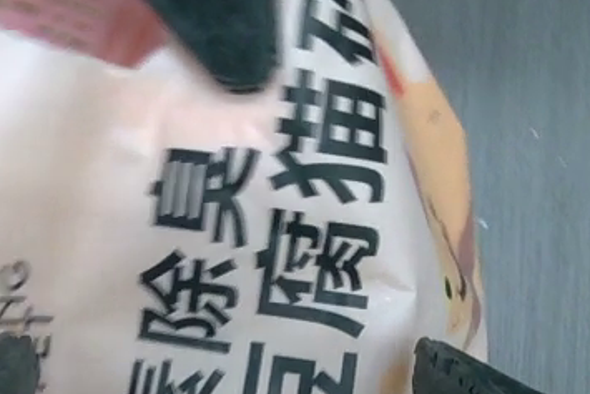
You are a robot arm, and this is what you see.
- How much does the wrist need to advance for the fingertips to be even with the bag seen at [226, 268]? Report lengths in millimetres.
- 14 millimetres in the pointing direction.
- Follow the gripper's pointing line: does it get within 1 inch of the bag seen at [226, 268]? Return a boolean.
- True
